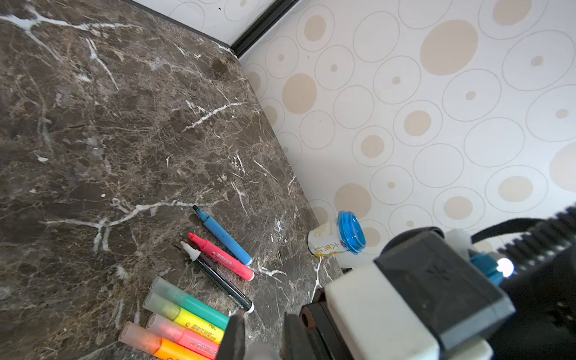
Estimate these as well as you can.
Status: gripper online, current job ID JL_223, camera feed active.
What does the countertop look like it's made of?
Dark brown marble or a marble-look laminate.
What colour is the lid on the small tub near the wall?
The lid is blue.
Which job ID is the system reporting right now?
The current job ID is JL_223.
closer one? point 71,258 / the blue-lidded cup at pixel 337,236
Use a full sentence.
Comparing how far point 71,258 and the blue-lidded cup at pixel 337,236 are from the camera, the nearer is point 71,258.
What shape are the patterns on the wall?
The patterns on the wall are circles and ovals.
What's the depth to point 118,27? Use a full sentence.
Seen from the camera, point 118,27 lies at a depth of 34.4 cm.
